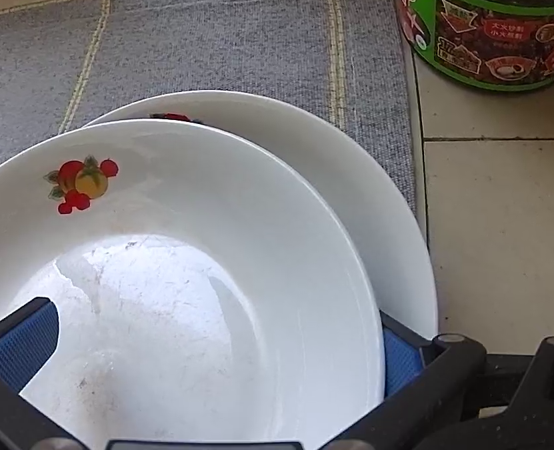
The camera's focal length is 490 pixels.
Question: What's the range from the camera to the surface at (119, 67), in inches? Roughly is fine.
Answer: 10 in

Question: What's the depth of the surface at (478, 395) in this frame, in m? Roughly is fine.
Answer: 0.08 m

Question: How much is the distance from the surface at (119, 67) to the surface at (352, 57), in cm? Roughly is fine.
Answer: 13 cm

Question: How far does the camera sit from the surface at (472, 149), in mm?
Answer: 200 mm

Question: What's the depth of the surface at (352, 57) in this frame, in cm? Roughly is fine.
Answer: 23 cm

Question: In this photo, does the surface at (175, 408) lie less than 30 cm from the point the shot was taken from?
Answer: yes

